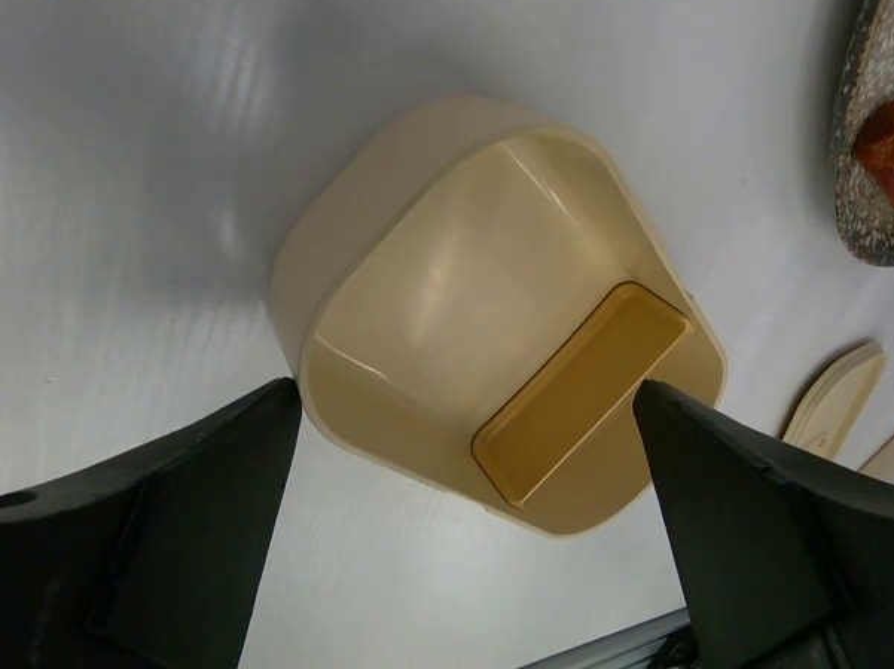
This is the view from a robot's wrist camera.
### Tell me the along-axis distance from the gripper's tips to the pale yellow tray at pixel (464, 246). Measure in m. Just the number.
0.059

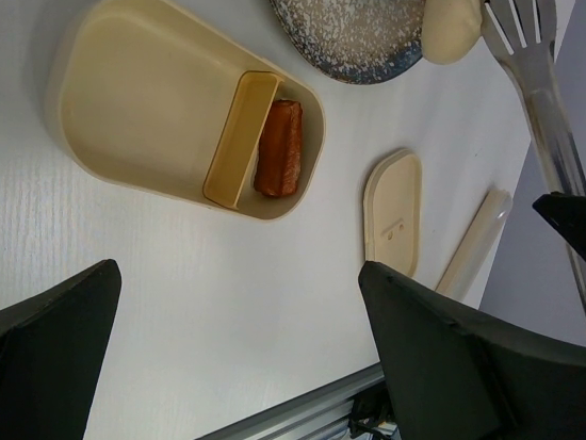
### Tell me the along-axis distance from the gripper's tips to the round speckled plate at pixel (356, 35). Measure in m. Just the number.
0.263

